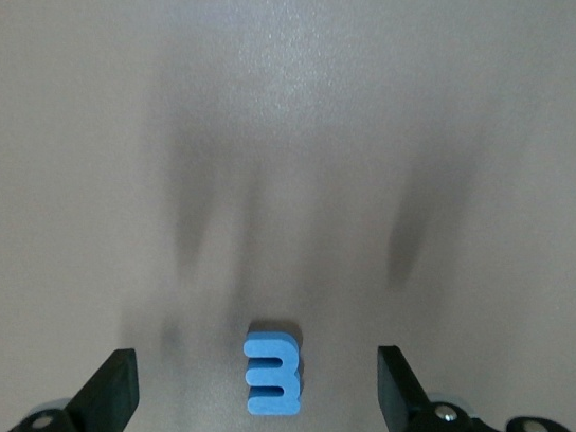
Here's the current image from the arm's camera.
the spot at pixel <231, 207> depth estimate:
0.176 meters
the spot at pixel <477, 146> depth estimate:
0.167 meters
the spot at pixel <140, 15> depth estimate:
0.163 meters
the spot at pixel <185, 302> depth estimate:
0.186 meters
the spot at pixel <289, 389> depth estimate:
0.182 meters
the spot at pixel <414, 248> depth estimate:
0.176 meters
